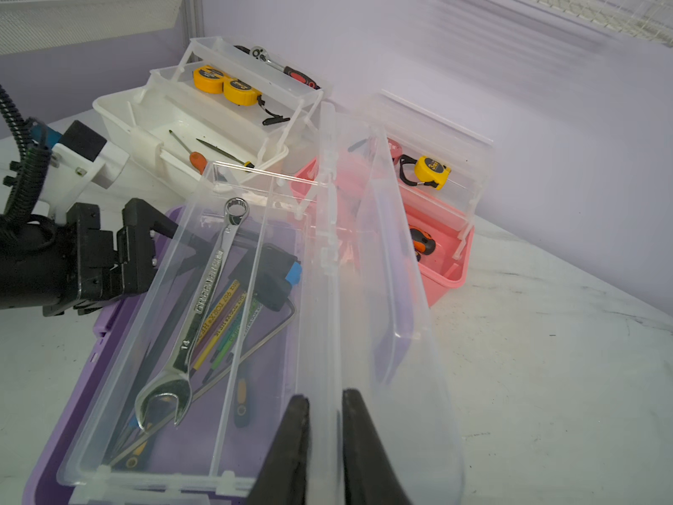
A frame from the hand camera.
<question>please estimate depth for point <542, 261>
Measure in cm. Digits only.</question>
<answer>57.9</answer>
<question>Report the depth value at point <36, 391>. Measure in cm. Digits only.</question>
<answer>24.8</answer>
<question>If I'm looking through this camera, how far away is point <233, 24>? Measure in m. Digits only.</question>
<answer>0.600</answer>
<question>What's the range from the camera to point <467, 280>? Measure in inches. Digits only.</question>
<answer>19.0</answer>
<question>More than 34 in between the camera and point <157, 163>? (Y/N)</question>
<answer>N</answer>
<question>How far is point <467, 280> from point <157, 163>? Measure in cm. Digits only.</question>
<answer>51.0</answer>
